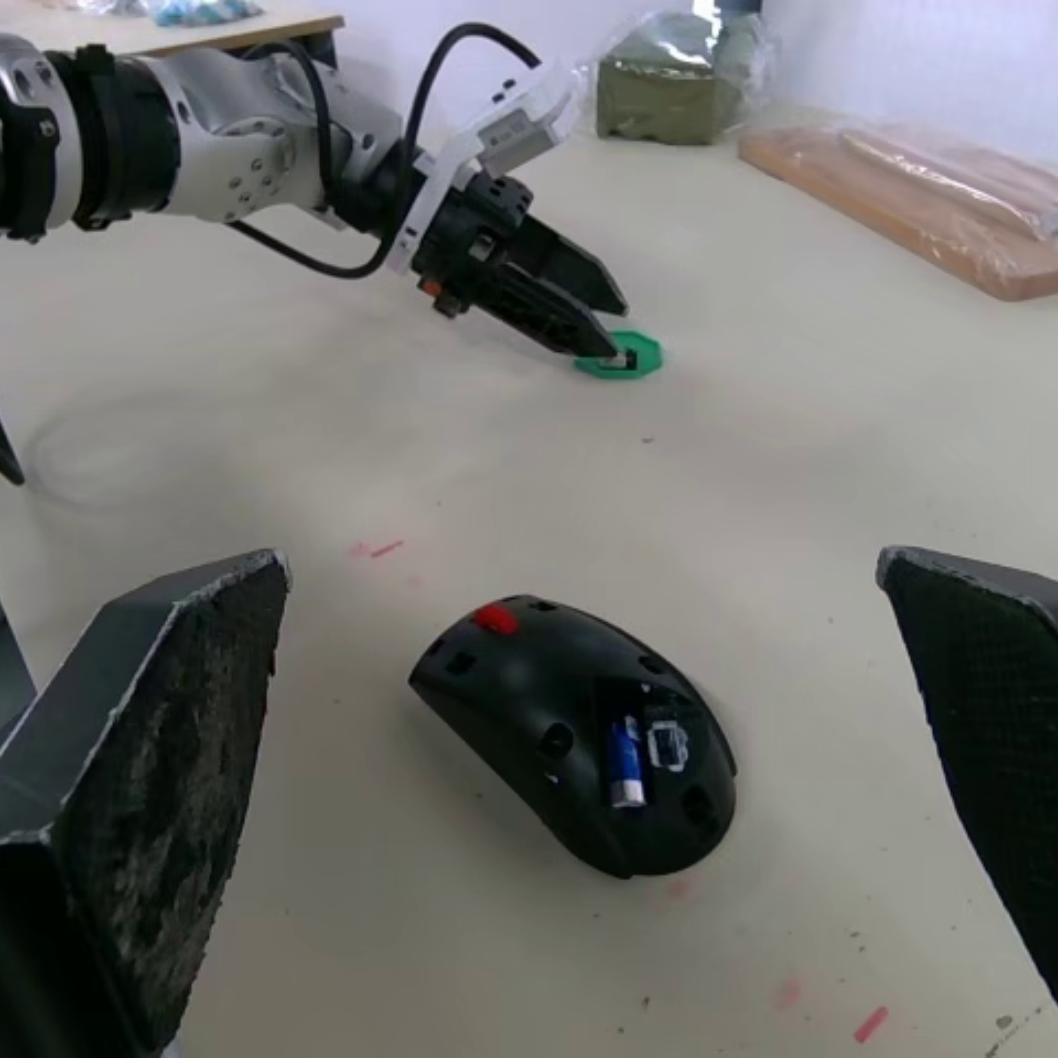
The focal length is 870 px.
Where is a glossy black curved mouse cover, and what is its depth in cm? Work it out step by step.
Location: (571, 706)
Edges: (479, 611), (711, 850)
Apparent size = √((711 - 479)² + (850 - 611)²) = 333 px
Actual size ≈ 9.8 cm
Distance from the camera = focal length × actual size / apparent size = 870 × 9.8 / 333 = 25.6 cm
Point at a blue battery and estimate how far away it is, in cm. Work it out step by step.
Location: (624, 759)
Edges: (627, 717), (627, 807)
Apparent size = 807 - 717 = 90 px
Actual size ≈ 2.4 cm
Distance from the camera = focal length × actual size / apparent size = 870 × 2.4 / 90 = 23.2 cm
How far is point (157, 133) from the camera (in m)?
0.336
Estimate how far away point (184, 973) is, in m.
0.071
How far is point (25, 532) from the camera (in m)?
0.362
